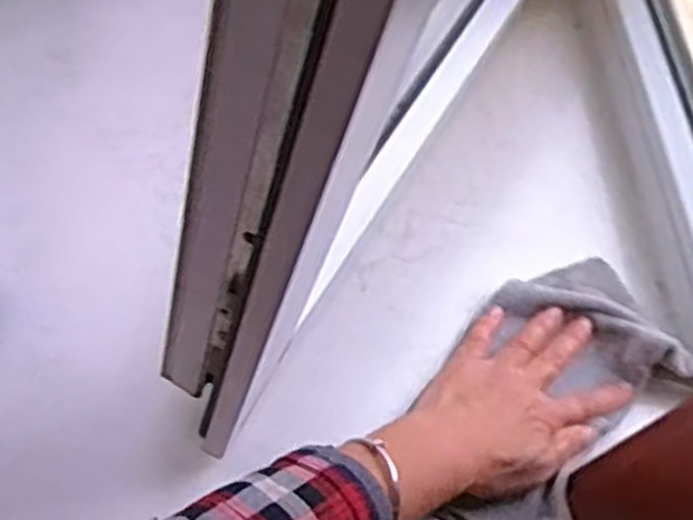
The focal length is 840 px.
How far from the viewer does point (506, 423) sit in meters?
0.527

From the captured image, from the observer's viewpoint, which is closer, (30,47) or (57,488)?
(57,488)

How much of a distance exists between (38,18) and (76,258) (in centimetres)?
24.5

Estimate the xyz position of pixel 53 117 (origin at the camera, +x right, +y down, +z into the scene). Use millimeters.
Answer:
(-225, -113, 634)

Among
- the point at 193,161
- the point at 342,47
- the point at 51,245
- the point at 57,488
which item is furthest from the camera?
the point at 51,245

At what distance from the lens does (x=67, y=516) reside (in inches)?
19.15

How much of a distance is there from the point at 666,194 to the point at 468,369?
0.222m

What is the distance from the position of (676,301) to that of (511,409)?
17.9cm

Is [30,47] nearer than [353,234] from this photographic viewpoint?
No

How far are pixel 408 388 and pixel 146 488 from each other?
0.185m

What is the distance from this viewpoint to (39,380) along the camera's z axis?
51.3cm

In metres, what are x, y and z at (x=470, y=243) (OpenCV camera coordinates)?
(0.085, -0.010, 0.655)

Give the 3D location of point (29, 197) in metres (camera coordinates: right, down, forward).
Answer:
(-0.228, -0.049, 0.587)

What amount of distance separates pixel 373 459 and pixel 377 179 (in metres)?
0.191

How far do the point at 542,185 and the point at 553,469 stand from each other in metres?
0.252

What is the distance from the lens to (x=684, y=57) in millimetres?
731

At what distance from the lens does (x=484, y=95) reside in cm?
74.3

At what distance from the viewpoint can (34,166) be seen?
602 millimetres

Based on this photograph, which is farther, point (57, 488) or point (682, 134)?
point (682, 134)

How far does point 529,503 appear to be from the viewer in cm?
54.1

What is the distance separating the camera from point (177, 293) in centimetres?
42.5

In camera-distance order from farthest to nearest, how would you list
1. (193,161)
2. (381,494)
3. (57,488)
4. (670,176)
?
(670,176)
(57,488)
(381,494)
(193,161)

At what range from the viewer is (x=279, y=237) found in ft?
1.032
